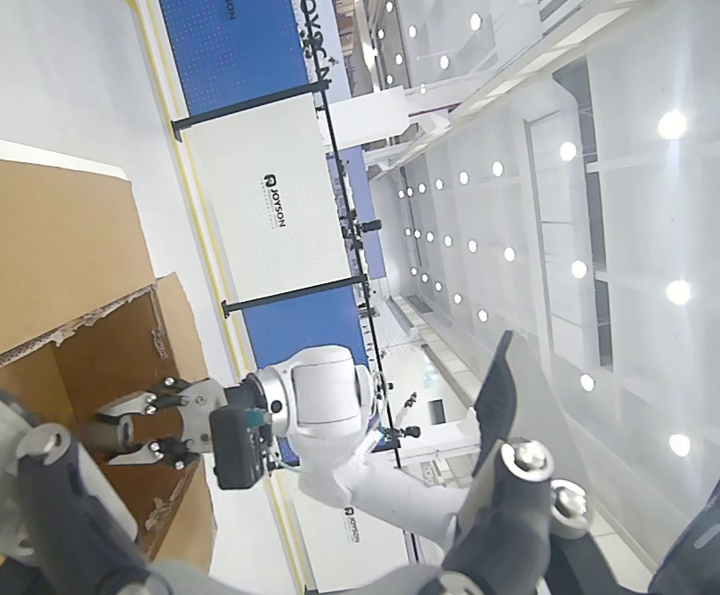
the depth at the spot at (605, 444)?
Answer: 5.46 meters
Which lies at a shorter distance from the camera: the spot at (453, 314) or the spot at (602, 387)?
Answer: The spot at (602, 387)
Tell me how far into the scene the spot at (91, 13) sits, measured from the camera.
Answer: 2.03 meters
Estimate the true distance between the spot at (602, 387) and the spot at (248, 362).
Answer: 4.38 meters
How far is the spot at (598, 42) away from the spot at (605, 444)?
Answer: 4.49 meters
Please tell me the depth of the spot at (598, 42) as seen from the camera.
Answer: 4.65 meters
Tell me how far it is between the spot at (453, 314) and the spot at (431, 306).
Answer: 0.41 meters
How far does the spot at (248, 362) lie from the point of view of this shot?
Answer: 3.37 meters
